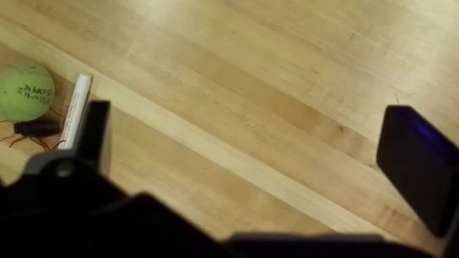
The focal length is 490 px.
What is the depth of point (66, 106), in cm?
55.7
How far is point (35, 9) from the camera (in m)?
0.55
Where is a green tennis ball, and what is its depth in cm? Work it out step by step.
Pixel: (22, 91)
Edges: (23, 63), (23, 120)
Size in pixels = 120 - 63 = 57 px
Real size ~ 5.9 cm
Distance = focal length * real size / size in pixels = 490 * 5.9 / 57 = 50.7 cm
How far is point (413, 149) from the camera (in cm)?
14.0
